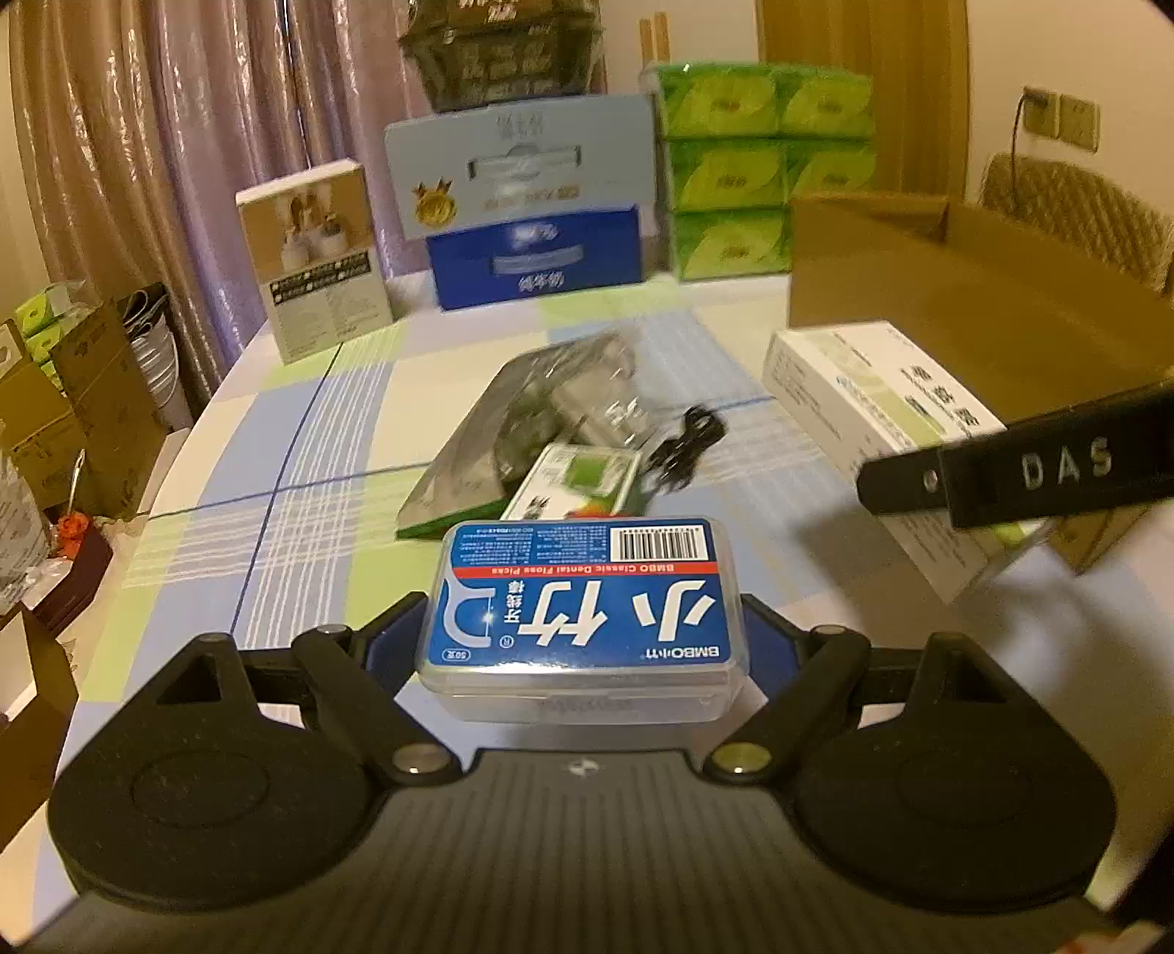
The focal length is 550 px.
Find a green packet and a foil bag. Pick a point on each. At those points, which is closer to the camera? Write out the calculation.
Green packet: pixel (580, 477), depth ≈ 28.3 cm
Foil bag: pixel (543, 410), depth ≈ 31.6 cm
Compare the depths: 28.3 < 31.6
Answer: green packet
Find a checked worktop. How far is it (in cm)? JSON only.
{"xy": [308, 455], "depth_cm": 37.9}
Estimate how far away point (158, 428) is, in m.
1.09
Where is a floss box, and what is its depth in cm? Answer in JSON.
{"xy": [588, 609], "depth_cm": 13.1}
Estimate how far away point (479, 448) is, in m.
0.28
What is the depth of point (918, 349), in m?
0.20
